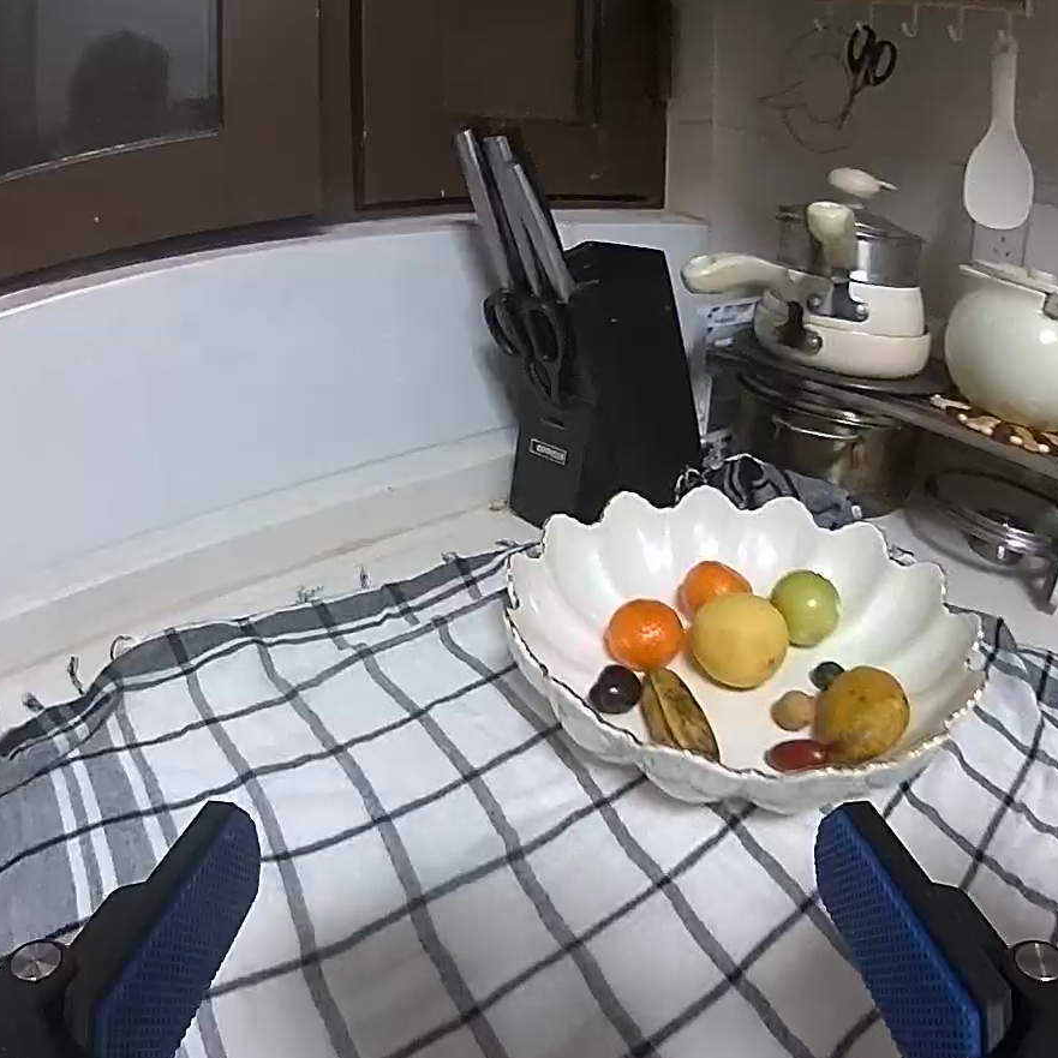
Query: Would you say the mango at [862, 711] or the white scalloped bowl at [904, 587] is farther from the camera?
Result: the white scalloped bowl
Query: Planning a pinch grasp on the yellow lemon at [740, 637]: how wide is it in meters?
Result: about 0.059 m
Query: which of the green apple at [806, 604] and the checked cloth at [424, 928] does the camera see from farther away
Result: the green apple
Query: Depth reading at the spotted banana at [679, 711] in meters?
Result: about 0.378 m
Query: Is the yellow lemon at [740, 637] nearer the camera than the black knife block at [604, 378], or is it the reverse?
Result: the yellow lemon
